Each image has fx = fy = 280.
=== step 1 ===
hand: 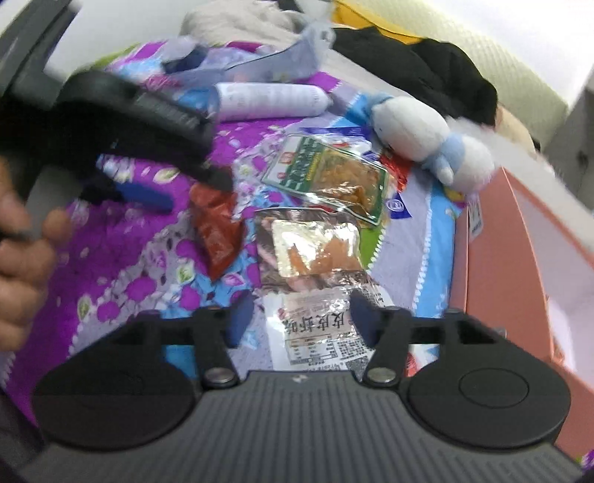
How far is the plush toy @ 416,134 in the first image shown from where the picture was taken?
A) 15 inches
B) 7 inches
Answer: A
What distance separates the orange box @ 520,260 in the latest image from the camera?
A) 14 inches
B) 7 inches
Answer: B
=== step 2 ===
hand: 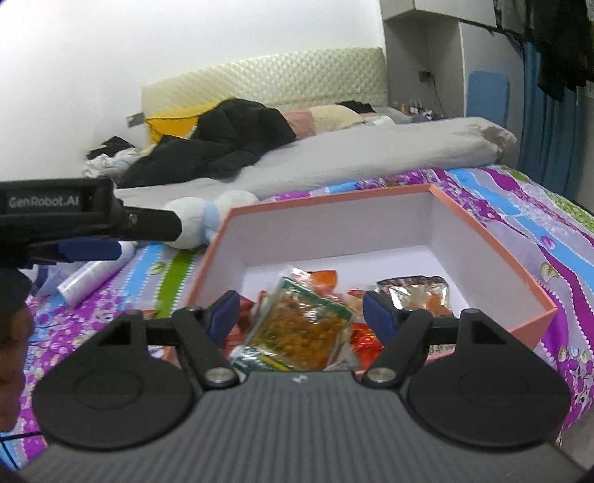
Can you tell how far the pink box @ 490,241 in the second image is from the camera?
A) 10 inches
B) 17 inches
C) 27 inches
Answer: A
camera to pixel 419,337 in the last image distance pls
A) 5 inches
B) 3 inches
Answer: B
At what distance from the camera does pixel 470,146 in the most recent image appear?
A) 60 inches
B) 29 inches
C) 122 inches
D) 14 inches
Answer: B
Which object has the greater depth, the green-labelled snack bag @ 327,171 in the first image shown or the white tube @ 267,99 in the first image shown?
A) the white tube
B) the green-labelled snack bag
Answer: A
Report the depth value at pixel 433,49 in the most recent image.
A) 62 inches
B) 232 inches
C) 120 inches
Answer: A
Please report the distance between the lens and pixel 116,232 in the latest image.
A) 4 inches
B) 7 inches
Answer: A
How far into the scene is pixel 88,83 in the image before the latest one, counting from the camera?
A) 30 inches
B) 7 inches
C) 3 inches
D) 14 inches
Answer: C
